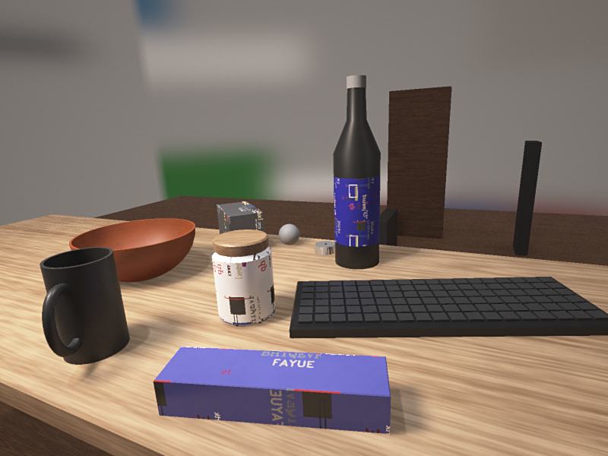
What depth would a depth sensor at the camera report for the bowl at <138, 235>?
around 68.6cm
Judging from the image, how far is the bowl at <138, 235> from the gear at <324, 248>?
around 35.6cm
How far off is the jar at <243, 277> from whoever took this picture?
around 41.1cm
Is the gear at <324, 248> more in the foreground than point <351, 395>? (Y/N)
N
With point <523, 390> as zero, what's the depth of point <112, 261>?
around 7.3cm
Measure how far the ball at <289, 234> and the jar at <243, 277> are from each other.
around 30.4cm
